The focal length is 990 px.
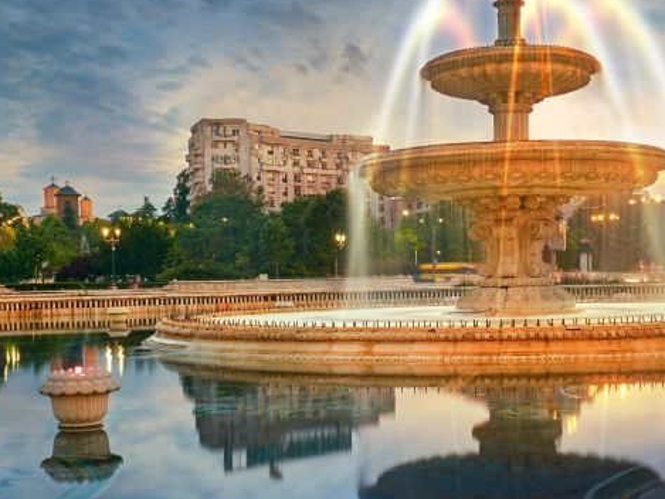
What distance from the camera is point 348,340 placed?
63.0 ft

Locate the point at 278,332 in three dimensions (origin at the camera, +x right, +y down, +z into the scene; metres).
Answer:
(-1.09, 1.71, 20.31)

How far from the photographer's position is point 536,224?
24.6m

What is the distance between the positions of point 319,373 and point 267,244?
2032 inches

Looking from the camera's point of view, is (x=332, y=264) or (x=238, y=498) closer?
(x=238, y=498)

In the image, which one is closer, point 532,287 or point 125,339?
point 532,287

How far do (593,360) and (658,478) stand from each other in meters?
8.99

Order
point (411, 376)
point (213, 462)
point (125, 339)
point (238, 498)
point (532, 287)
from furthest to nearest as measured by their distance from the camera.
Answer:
point (125, 339) → point (532, 287) → point (411, 376) → point (213, 462) → point (238, 498)

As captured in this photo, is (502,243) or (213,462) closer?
(213,462)

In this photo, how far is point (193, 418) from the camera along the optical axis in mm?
13854

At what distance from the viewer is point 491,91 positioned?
26.1 metres

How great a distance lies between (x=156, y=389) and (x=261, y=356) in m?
3.40

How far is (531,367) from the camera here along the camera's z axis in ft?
57.7

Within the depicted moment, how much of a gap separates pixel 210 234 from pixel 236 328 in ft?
197

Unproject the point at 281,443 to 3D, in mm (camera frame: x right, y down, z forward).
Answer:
(-601, 2303, 11717)

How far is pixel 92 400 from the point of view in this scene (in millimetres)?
12435

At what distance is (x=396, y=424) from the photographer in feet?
41.4

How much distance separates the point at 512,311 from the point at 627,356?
588 centimetres

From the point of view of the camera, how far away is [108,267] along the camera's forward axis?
68762 mm

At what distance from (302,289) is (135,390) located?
115 feet

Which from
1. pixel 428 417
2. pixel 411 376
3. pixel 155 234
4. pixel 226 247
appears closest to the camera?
pixel 428 417

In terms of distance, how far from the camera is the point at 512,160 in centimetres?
2206

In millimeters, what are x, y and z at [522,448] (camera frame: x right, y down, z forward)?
(2085, 2188, 10612)
